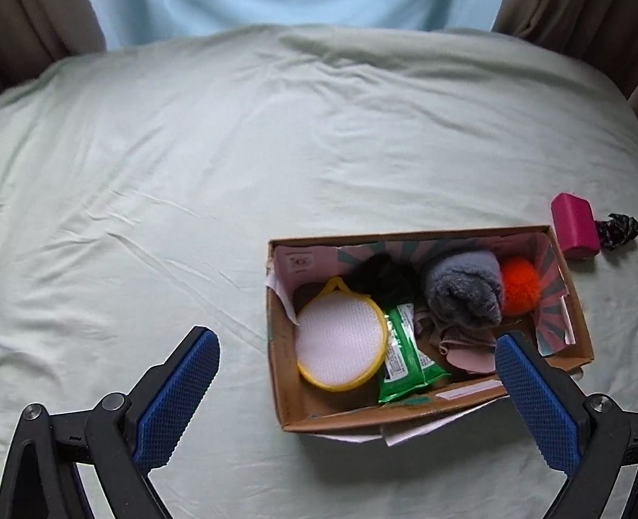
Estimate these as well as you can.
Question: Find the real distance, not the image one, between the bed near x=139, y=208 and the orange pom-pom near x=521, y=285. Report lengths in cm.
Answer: Around 50.6 cm.

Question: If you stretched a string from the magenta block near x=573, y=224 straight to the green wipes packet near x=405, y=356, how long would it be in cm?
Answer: Around 31.8 cm.

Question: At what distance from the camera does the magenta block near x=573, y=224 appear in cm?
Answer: Around 38.2 cm.

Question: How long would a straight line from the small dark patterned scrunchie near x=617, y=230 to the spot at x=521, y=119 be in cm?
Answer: Around 27.7 cm.

